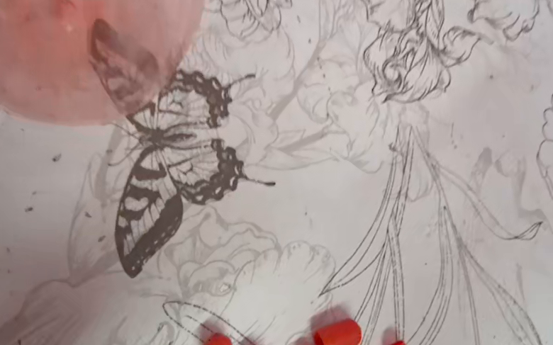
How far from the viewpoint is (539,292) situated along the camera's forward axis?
237 millimetres

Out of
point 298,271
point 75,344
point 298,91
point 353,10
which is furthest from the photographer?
point 353,10

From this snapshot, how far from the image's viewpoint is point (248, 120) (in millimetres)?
203

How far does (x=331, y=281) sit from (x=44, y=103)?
125mm

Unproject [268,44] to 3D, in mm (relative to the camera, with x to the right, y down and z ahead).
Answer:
(-3, -52, 216)

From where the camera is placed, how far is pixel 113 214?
0.17m

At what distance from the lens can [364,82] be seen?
23.0 cm

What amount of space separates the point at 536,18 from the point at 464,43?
0.218 ft

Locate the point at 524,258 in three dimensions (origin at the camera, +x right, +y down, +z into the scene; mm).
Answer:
(130, 43, 238)

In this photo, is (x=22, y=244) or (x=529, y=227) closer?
(x=22, y=244)

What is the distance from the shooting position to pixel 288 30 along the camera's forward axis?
0.22m

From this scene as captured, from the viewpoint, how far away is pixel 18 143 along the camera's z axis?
0.560 ft

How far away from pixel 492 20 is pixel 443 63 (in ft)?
0.17

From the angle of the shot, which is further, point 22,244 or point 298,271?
point 298,271

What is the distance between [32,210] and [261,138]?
88mm

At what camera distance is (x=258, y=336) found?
18.0 cm

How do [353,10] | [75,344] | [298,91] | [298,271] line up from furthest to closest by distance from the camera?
[353,10], [298,91], [298,271], [75,344]

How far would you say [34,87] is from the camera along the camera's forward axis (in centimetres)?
17.7

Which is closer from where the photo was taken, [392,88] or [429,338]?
[429,338]

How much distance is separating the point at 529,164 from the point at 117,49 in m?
0.21

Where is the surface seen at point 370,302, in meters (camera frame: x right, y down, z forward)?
(0.041, 0.053, 0.201)

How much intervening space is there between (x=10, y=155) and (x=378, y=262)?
0.481 ft

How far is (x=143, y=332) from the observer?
0.17 meters
